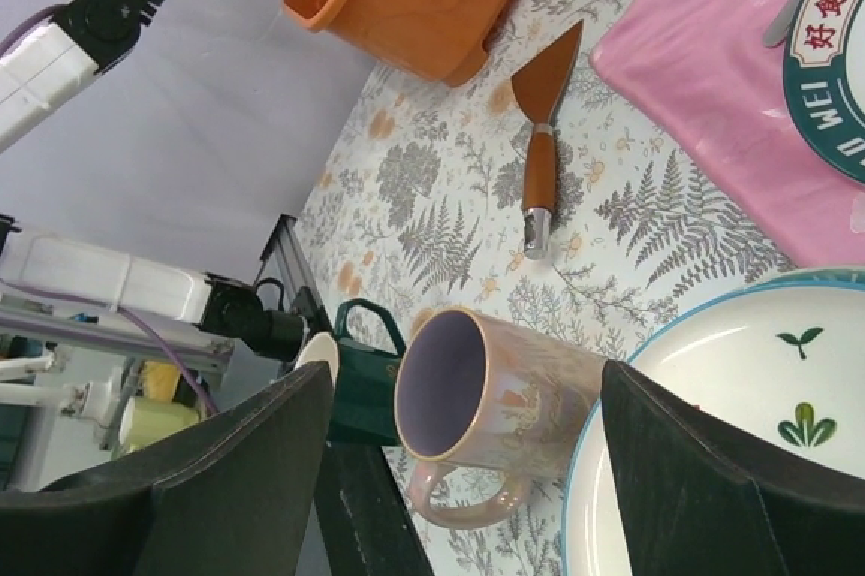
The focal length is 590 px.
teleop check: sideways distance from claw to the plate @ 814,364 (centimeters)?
Right by 14.7 cm

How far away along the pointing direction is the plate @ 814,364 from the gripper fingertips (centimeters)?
Approximately 5.7 cm

